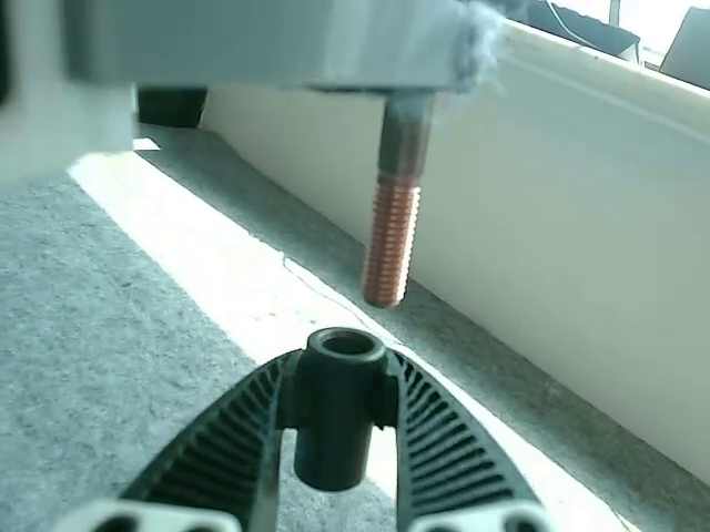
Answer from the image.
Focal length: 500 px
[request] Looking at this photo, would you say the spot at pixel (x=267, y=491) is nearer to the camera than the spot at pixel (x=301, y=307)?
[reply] yes
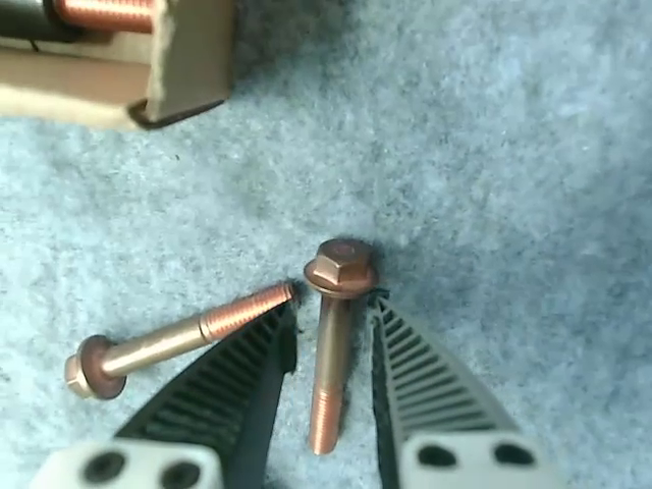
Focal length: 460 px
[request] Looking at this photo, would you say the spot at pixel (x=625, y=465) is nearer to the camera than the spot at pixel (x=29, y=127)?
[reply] no
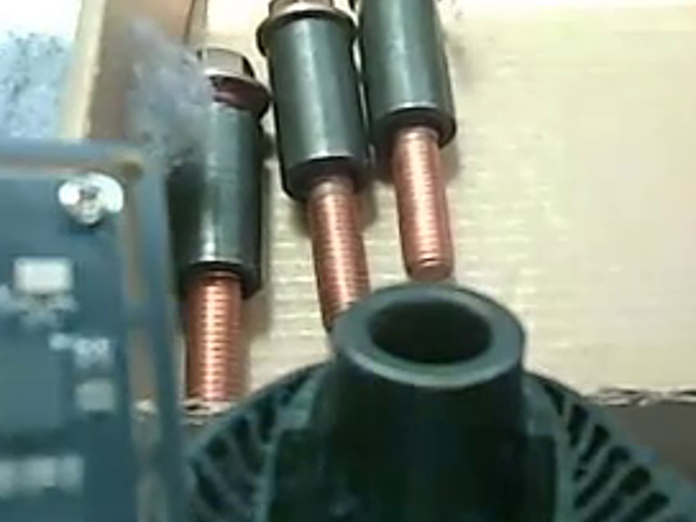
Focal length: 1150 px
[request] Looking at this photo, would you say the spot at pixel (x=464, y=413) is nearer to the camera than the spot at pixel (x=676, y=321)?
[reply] yes
